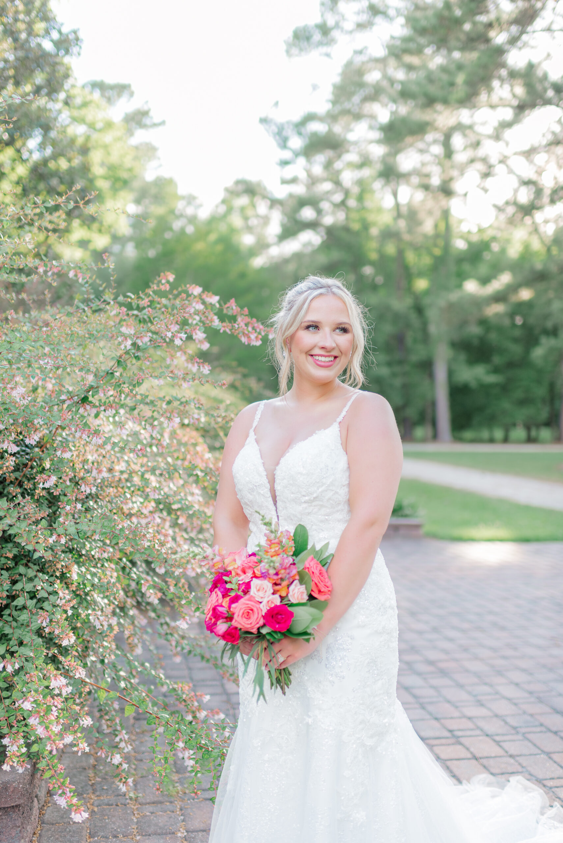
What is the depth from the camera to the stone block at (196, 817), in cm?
328.5
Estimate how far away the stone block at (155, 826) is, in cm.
319.1
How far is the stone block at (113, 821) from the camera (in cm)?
319.1
